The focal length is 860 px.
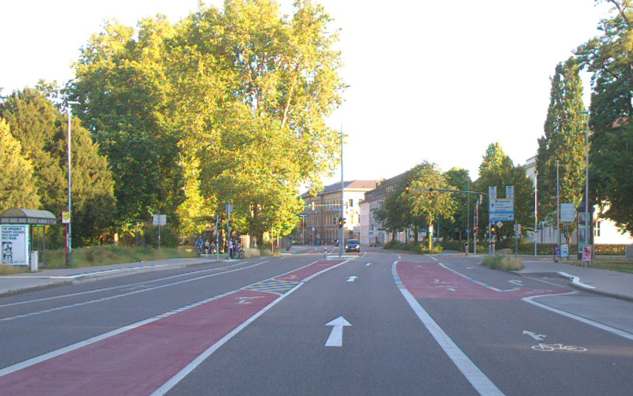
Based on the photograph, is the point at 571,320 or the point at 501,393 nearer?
the point at 501,393

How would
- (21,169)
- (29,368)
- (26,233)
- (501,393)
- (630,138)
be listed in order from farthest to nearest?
(21,169) > (630,138) > (26,233) > (29,368) > (501,393)

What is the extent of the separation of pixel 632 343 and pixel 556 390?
15.4 feet

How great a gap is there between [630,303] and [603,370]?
12.1 metres

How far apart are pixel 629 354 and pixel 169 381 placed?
6185 millimetres

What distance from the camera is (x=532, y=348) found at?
1190 cm

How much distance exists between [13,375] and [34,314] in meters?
9.89

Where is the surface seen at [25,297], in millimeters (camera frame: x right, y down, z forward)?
(-8681, 2854, 26328)

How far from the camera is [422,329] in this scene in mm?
14411

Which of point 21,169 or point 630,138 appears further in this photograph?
point 21,169

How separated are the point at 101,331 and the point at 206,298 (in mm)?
7974

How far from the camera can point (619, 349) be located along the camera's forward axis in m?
11.8

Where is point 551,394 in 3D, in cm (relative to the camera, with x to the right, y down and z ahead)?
(234, 187, 839)

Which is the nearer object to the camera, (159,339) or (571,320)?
(159,339)

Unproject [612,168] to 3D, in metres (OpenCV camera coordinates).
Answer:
(17.30, -1.64, 49.30)

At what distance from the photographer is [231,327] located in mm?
14338

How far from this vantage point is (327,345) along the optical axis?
1217 cm

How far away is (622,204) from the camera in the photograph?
2171 inches

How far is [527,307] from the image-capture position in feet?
63.6

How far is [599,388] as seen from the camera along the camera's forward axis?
28.4 ft

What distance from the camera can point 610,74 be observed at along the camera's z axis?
196ft

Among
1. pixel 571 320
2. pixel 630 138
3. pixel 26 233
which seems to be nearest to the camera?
pixel 571 320

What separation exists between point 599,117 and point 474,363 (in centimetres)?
5044
